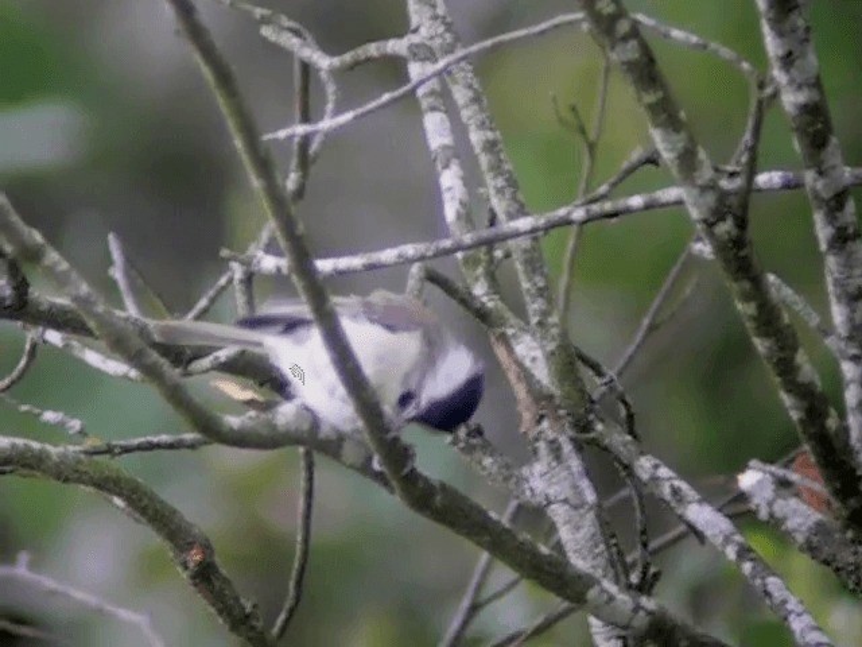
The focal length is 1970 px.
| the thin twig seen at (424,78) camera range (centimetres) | 57.6 |
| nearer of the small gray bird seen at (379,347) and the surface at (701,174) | surface at (701,174) |
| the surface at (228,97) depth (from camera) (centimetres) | 47.0 |
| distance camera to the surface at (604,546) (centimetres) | 65.0 |
